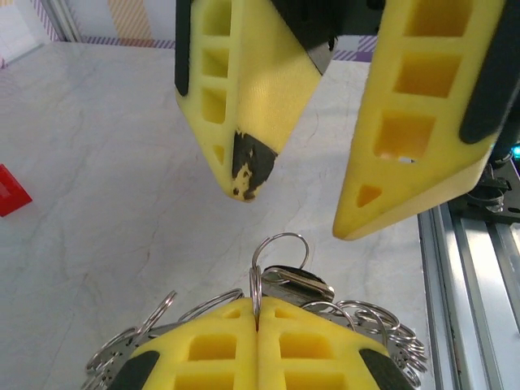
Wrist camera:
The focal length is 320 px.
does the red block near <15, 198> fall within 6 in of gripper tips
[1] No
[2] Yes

1

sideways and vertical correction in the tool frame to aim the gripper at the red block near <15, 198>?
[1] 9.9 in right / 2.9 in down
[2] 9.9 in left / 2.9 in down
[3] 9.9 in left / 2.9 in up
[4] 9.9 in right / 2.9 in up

2

